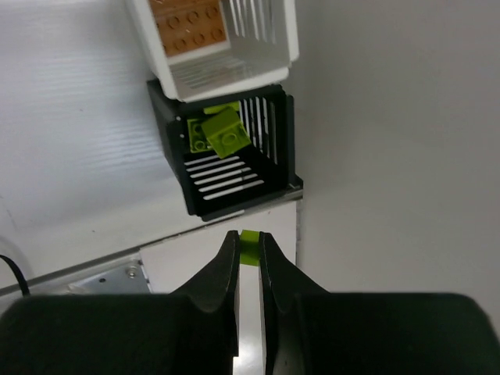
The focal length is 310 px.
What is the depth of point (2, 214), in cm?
25.8
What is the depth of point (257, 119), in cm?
25.4
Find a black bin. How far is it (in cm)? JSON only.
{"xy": [254, 176], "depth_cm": 26.1}
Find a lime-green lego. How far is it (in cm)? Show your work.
Position in the image: (224, 132)
Edges: (208, 142), (242, 124)
Apparent span = √((242 - 208)² + (142 - 124)²) = 38 px
True span ≈ 3.3 cm
Depth = focal length × true span / apparent span = 310 × 3.3 / 38 = 26.9 cm
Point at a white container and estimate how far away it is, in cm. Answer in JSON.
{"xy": [255, 56], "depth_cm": 22.5}
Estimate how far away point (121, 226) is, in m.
0.311
